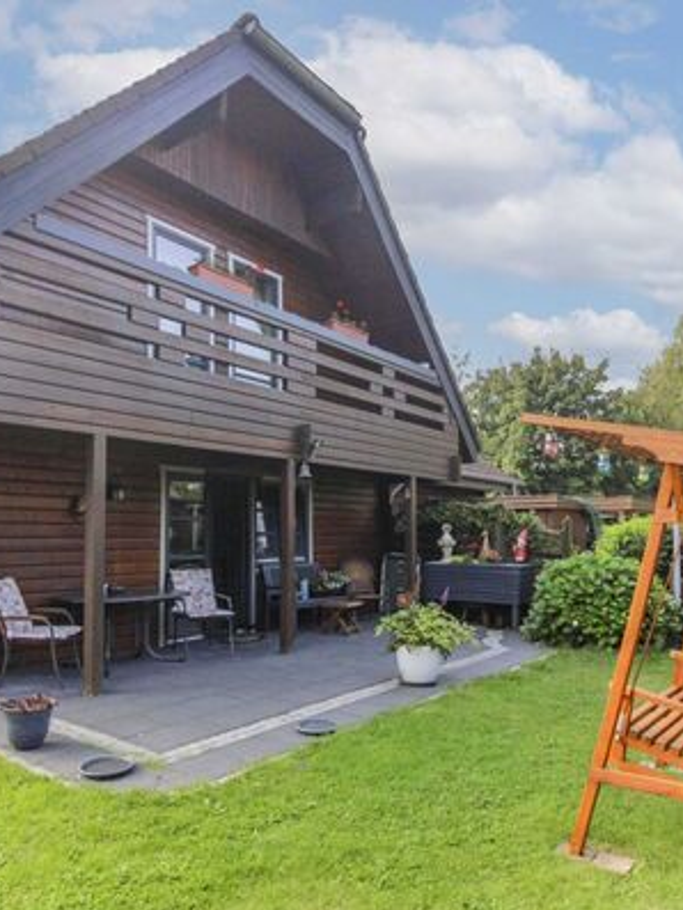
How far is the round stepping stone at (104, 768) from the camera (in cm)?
443.4
